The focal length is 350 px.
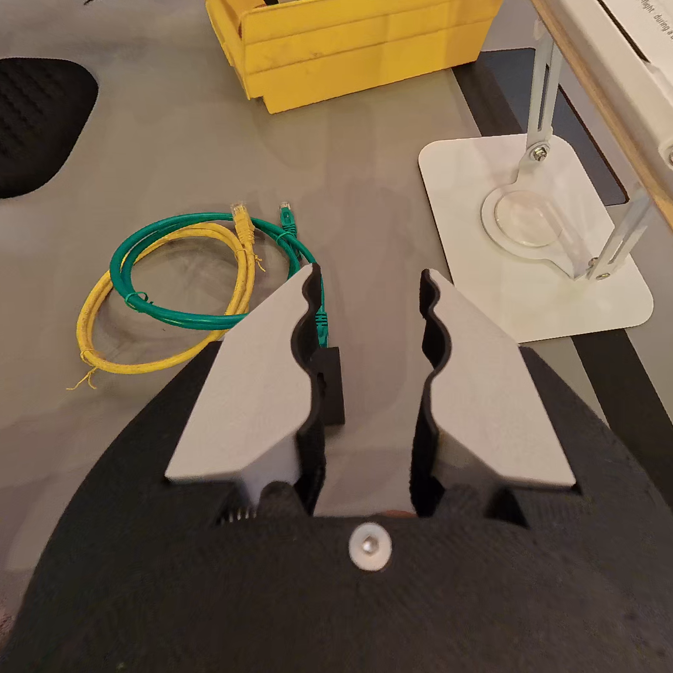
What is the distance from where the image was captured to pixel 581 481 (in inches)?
2.40

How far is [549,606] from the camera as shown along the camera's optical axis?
0.04m

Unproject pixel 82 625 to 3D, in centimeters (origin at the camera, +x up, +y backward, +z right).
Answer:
(-3.6, -5.2, -3.2)

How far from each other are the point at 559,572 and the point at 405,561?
0.02 metres

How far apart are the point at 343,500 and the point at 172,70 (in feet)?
1.60

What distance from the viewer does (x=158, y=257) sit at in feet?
1.04

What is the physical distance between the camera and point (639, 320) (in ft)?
0.88

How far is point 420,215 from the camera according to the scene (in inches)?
12.57

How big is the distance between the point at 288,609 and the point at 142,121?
468mm

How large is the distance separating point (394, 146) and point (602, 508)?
37.4cm

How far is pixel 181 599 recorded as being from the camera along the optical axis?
0.05 metres

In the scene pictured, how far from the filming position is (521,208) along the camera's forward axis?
0.992 feet

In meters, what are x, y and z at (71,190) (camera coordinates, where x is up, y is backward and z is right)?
(0.142, -0.348, -0.248)

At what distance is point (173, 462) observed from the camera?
7.0 cm

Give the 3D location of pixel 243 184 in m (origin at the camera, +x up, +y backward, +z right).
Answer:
(0.152, -0.342, -0.088)

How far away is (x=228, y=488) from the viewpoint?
66 mm

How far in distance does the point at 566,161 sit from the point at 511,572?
41.3cm
